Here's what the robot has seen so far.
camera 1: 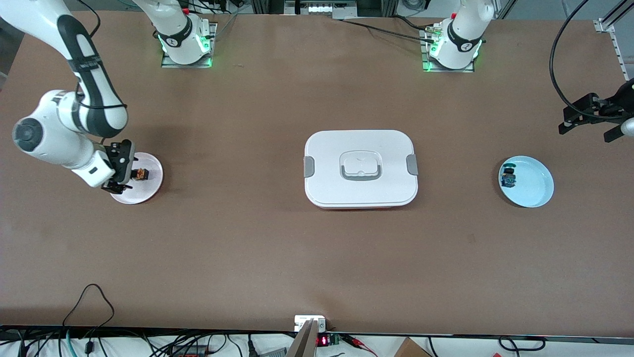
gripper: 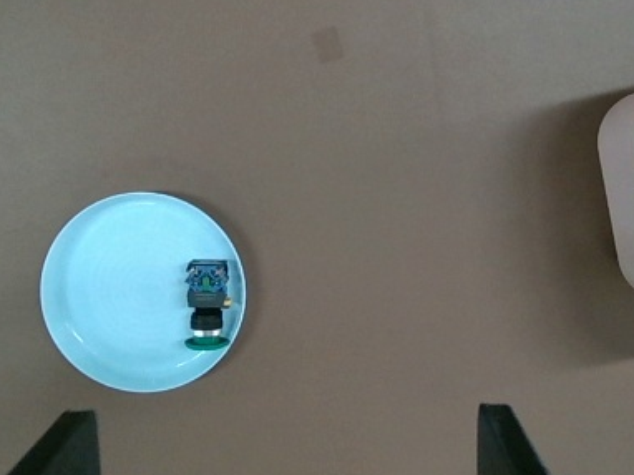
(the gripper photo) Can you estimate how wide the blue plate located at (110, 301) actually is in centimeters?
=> Roughly 18.6 centimetres
